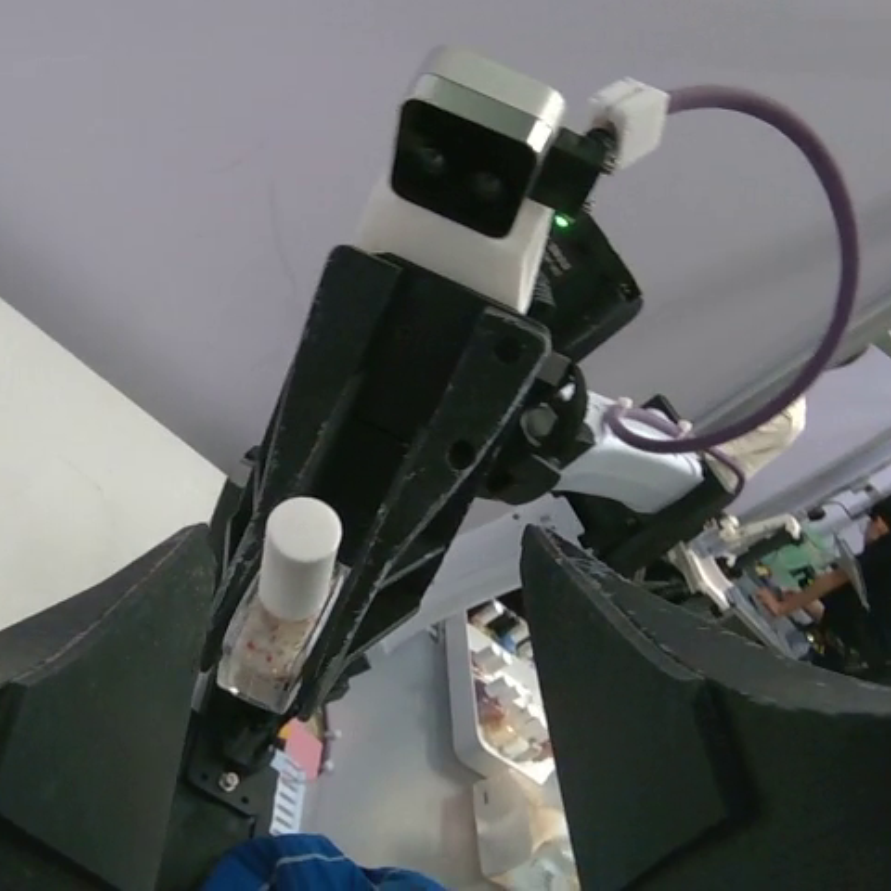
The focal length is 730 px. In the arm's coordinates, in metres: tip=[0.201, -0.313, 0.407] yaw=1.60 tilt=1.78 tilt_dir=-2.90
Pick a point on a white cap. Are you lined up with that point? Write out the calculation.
White cap: at (301, 542)
Spot straight below the gripper: (327, 569)
Gap right in the image ≈ -0.007 m
Gap up in the image ≈ 0.002 m
Image right, in the arm's axes = (cos(yaw), sin(yaw)) = (cos(1.60), sin(1.60)) = (-0.029, 1.000)
Image up, in the arm's axes = (-sin(yaw), cos(yaw)) = (-1.000, -0.029)
Move = gap right × image right + gap up × image up = -0.007 × (-0.029, 1.000) + 0.002 × (-1.000, -0.029) = (-0.002, -0.007) m
Goal = tip + move = (0.201, -0.313) + (-0.002, -0.007) = (0.199, -0.320) m
Length of the move = √((-0.002)² + (-0.007)²) = 0.007 m
Lined up (within 0.02 m)? 0.007 < 0.02, so yes
